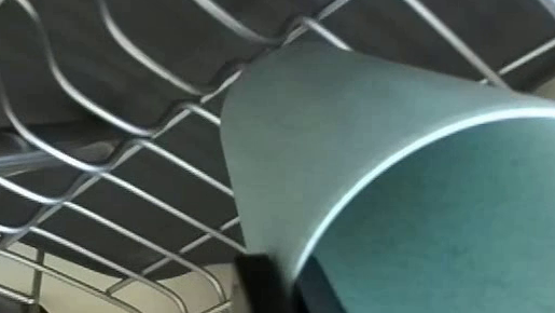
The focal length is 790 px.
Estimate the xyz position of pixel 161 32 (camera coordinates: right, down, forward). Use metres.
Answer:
(-0.045, -0.047, 0.302)

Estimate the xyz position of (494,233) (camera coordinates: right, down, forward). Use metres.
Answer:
(0.057, 0.021, 0.226)

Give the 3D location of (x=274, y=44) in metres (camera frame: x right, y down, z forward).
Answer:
(-0.002, -0.042, 0.307)

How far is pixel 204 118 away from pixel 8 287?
0.558ft

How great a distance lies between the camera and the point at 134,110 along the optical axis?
1.096 feet

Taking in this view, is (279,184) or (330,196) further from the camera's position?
(279,184)

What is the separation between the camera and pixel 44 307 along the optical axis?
0.452 m

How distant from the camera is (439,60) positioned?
1.107ft

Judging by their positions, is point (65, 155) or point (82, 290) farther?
point (82, 290)

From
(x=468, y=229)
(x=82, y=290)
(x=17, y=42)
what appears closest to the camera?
(x=468, y=229)

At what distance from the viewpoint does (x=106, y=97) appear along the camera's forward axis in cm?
32.6

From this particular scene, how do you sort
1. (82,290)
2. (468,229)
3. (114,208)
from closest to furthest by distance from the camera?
(468,229), (114,208), (82,290)

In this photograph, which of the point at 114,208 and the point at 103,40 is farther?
the point at 114,208

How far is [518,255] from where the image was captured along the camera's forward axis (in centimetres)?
21.8

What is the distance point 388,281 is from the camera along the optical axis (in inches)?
9.55

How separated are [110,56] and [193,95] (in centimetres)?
3.9

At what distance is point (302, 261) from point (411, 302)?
8.9 centimetres

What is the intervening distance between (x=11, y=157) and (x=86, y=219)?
11.3 cm

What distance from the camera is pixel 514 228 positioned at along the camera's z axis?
22.0cm

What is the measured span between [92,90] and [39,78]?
0.074 feet

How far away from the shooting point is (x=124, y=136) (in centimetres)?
33.4

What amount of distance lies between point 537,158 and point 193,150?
181mm

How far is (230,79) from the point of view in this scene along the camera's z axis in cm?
32.3
